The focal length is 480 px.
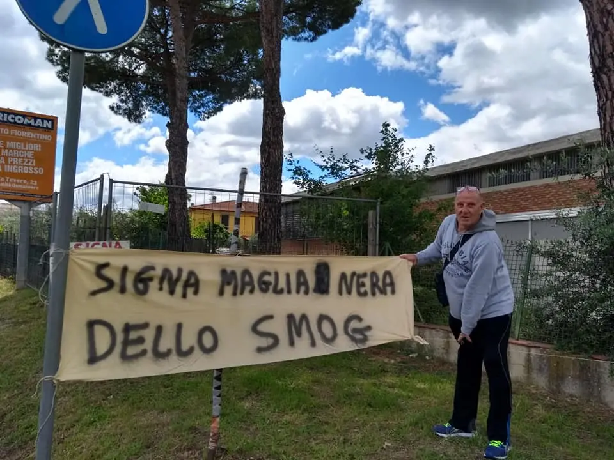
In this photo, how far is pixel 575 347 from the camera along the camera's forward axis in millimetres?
4578

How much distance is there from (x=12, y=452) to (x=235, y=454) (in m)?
1.93

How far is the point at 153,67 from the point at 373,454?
14.8m

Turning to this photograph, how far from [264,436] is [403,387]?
1.79 meters

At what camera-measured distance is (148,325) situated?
113 inches

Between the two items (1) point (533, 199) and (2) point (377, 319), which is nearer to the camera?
(2) point (377, 319)

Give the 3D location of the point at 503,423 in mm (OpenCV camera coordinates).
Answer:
(1355, 1337, 3330)

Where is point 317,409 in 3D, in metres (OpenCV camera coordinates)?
(0.09, 1.54, 4.12)

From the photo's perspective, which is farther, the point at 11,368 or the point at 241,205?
the point at 11,368

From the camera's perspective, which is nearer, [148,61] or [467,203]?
[467,203]

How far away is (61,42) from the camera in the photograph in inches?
90.6

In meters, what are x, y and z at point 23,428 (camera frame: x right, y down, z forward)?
(-2.41, 1.69, 4.09)

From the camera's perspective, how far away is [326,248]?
24.0 feet

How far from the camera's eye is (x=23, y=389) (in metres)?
4.98

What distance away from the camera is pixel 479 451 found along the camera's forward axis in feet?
11.2

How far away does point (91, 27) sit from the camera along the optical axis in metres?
2.34

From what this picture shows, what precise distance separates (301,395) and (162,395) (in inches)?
49.9

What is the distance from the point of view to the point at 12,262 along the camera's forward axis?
13.1 m

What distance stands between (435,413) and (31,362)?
15.1ft

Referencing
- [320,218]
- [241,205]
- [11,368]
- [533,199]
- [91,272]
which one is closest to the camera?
[91,272]

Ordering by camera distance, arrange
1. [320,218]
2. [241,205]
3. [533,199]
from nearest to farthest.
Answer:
1. [241,205]
2. [320,218]
3. [533,199]

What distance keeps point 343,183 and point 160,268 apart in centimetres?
565

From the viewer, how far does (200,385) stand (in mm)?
4629
